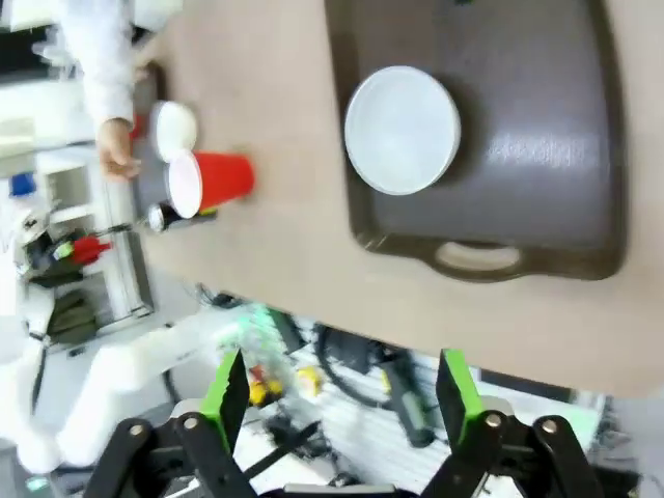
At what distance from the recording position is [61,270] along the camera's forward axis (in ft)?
11.279

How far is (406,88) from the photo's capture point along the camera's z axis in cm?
32.1

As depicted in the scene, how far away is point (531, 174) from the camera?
0.294 meters

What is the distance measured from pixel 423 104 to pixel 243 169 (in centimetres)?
30.9

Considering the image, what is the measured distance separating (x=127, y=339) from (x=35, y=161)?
2.346m

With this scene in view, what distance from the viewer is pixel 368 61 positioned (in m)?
0.369

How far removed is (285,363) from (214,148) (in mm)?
546

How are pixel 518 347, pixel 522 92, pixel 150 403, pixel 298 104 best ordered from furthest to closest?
pixel 150 403 → pixel 298 104 → pixel 518 347 → pixel 522 92

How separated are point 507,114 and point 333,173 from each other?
0.735ft

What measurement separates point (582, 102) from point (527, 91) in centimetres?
5.0

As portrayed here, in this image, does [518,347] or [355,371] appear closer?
[518,347]

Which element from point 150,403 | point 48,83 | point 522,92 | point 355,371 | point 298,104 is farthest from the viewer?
point 150,403

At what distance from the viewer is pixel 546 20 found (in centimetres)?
24.0

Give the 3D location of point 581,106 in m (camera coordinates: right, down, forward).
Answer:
(0.201, -0.124, 0.247)

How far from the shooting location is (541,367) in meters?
0.330

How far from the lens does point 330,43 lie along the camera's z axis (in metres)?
0.364

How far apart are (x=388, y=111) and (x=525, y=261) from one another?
19.2 cm

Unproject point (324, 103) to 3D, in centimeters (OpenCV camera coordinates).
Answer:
(-1.6, -18.7, 43.1)

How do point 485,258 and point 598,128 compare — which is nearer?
point 598,128

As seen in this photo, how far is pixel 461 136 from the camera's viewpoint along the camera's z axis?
0.328 metres

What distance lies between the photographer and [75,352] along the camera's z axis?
11.608ft

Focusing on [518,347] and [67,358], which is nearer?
[518,347]

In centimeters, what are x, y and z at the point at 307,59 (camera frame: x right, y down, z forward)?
(-3.7, -24.8, 42.8)
